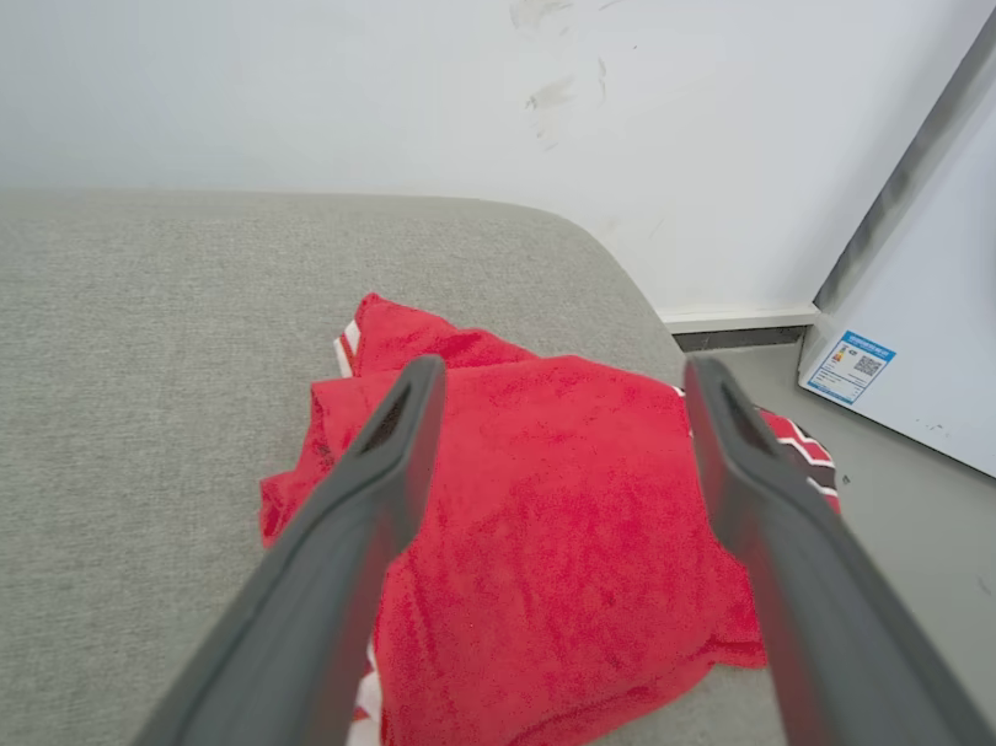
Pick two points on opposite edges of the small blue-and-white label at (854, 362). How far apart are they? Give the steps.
Real span ~ 9.9 cm
Edges: (830, 395), (871, 340)
Apparent span = sqrt((871 - 830)**2 + (395 - 340)**2) = 69 px
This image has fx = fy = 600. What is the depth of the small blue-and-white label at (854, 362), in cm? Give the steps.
Distance from the camera = focal length * real span / apparent span = 600 * 9.9 / 69 = 86.1 cm
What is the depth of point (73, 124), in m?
0.471
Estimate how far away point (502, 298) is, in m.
0.353
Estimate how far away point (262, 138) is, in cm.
52.7
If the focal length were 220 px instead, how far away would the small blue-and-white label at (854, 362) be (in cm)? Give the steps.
Distance from the camera = focal length * real span / apparent span = 220 * 9.9 / 69 = 31.6 cm
